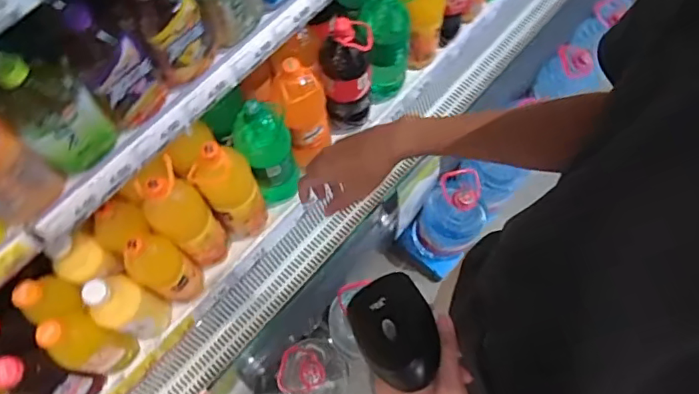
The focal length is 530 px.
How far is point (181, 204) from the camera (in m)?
0.919
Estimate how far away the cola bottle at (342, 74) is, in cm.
109.6
